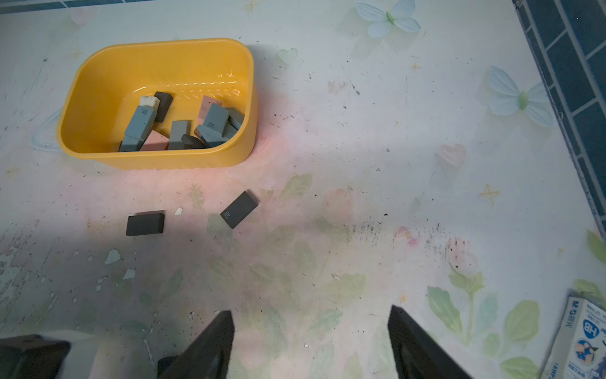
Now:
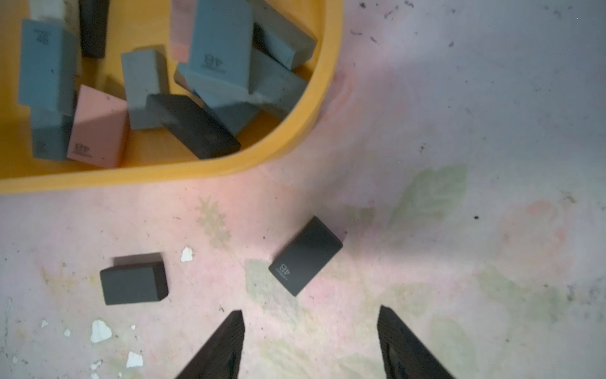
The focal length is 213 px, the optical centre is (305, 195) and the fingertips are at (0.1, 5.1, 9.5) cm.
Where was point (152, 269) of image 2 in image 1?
[159, 215]
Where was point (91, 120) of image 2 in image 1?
[152, 144]
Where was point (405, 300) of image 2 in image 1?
[284, 233]
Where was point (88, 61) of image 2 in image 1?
[155, 123]
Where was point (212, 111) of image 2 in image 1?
[207, 143]
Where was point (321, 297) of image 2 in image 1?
[244, 232]
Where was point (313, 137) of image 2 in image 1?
[250, 159]
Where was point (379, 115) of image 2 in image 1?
[278, 153]
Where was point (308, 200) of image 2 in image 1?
[244, 186]
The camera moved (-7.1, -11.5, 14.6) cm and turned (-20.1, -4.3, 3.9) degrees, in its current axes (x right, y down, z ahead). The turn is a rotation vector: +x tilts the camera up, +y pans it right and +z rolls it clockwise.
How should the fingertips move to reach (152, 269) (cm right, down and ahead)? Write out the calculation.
In image 1: (159, 215)
Lens distortion: small
Corrected for the turn = (159, 215) rotated by (20.1, 4.3, -3.9) degrees = (178, 149)
Shift in y = 149 - 269 = -120 px
Pixels from centre = 149 - 195 = -46 px
Depth = (focal length * move down - pixels from centre * move ahead) / shift = (213 * (-11.5) - (-46) * 14.6) / (-120) = (-2449.5 - (-671.6)) / (-120) = -1777.9 / (-120) = 14.8 cm
Right of the camera ~ -10.6 cm
Down from the camera ~ 4.8 cm
Offset = (right, down, depth) - fingertips = (-10.6, 4.8, 14.8) - (0.1, 5.1, 9.5) = (-10.7, -0.3, 5.3) cm
Is that point where the fingertips would close? no
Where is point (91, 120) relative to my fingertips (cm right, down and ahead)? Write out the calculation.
In image 1: (152, 144)
Lens distortion: small
Corrected for the turn = (152, 144) rotated by (20.1, 4.3, -3.9) degrees = (149, 71)
Shift in x = 149 - 91 = 58 px
Pixels from centre = 149 - 305 = -156 px
Depth = (focal length * move right - pixels from centre * move ahead) / shift = (213 * (-7.1) - (-156) * 14.6) / 58 = (-1512.3 - (-2277.6)) / 58 = 765.3 / 58 = 13.2 cm
Right of the camera ~ -13.3 cm
Down from the camera ~ -4.4 cm
Offset = (right, down, depth) - fingertips = (-13.3, -4.4, 13.2) - (0.1, 5.1, 9.5) = (-13.4, -9.5, 3.7) cm
Is that point where the fingertips would close? no
